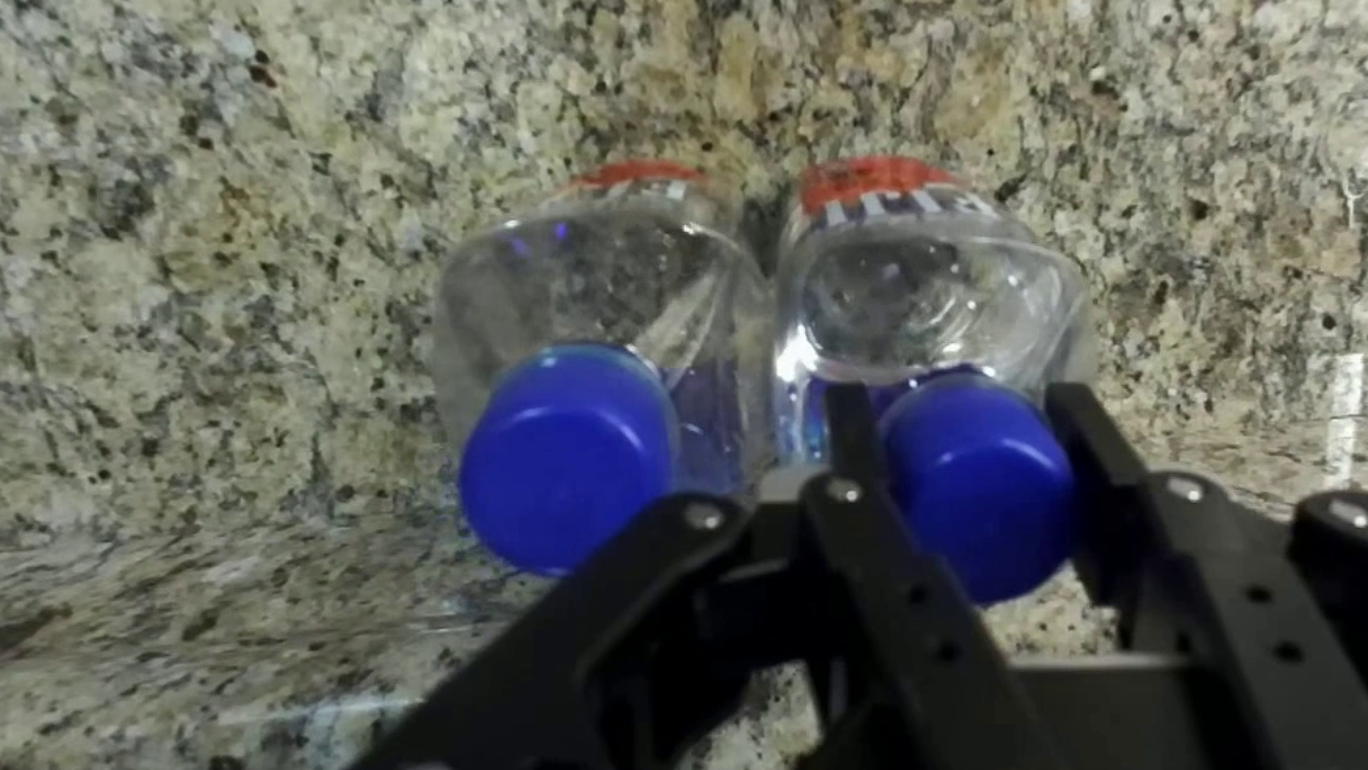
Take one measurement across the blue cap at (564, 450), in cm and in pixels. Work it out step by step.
Physical span: about 3.6 cm
Edges: (472, 526), (656, 377)
Span in pixels = sqrt((656 - 472)^2 + (526 - 377)^2) = 237 px
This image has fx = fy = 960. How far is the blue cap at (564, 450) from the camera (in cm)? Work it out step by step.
Distance from the camera = focal length * physical span / span in pixels = 960 * 3.6 / 237 = 14.6 cm
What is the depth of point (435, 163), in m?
0.29
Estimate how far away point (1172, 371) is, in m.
0.33
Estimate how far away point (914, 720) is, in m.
0.08
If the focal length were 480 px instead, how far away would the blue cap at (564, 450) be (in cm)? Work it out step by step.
Distance from the camera = focal length * physical span / span in pixels = 480 * 3.6 / 237 = 7.3 cm
